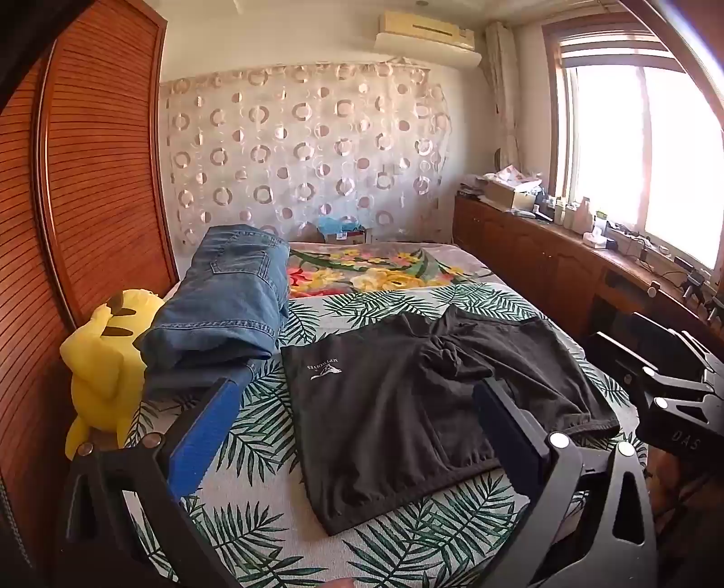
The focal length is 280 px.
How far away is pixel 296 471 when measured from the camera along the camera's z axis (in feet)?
0.74

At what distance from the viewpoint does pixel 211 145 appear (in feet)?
5.31

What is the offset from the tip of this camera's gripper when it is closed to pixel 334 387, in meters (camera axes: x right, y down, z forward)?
(-0.024, 0.059, 0.186)

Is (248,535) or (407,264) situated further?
(407,264)

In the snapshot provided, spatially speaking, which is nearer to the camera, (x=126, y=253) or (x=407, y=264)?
(x=126, y=253)

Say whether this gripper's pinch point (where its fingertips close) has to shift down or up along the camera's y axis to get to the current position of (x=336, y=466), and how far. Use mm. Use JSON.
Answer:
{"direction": "down", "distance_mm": 111}

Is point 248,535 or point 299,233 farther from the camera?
point 299,233

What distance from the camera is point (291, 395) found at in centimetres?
30.3

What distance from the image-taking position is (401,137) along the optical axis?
1.84 meters

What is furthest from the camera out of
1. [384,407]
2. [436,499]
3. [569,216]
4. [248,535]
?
[569,216]

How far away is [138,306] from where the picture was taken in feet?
1.75

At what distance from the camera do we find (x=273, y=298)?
336mm

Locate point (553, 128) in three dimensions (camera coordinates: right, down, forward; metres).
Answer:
(1.419, -1.279, 1.326)

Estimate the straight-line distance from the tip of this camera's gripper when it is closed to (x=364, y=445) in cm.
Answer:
15.1

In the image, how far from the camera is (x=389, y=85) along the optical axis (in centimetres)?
162.9

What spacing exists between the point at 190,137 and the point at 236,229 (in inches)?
74.85

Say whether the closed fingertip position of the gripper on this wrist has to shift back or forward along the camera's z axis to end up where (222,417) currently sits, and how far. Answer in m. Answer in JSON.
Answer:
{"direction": "back", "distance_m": 0.041}

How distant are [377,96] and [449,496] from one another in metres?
2.27

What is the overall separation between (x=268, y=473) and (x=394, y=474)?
0.12 m

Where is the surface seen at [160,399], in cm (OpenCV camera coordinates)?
(-24.3, 11.6, 27.7)

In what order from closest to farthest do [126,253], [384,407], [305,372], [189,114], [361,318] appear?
[384,407] → [305,372] → [361,318] → [126,253] → [189,114]

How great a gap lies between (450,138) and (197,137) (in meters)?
1.97

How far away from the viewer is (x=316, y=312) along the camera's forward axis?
1.541 ft

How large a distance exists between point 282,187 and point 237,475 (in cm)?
200.6

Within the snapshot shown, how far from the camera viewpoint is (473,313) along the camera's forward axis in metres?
0.47

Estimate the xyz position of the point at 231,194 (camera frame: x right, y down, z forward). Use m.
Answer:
(-0.919, -0.831, 1.819)

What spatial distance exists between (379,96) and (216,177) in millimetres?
1354
